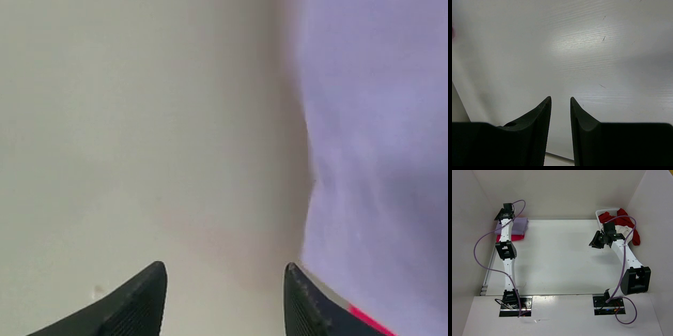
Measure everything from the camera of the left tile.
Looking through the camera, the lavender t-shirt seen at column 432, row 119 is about 174 mm away.
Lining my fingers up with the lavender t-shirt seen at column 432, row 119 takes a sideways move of 86 mm to the right.
